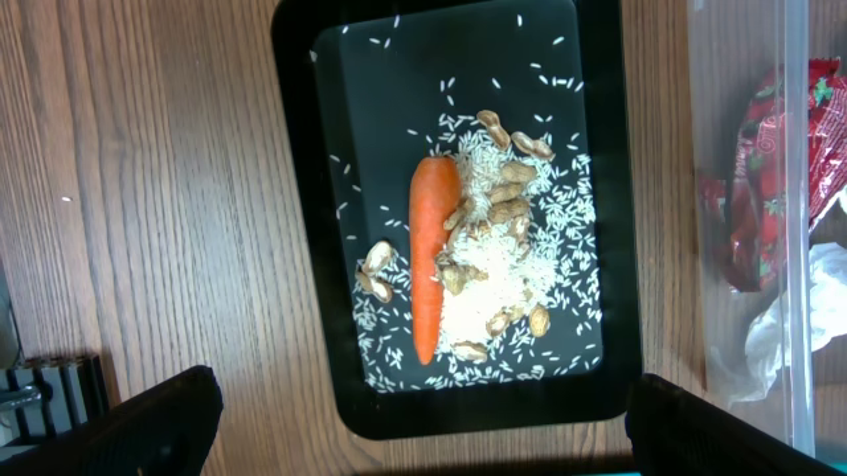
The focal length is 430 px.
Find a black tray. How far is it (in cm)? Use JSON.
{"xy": [584, 397], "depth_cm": 29.5}
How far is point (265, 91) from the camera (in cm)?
27.8
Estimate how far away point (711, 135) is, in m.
0.27
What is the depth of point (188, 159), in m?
0.29
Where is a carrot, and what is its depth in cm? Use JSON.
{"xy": [437, 183], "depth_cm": 25.5}
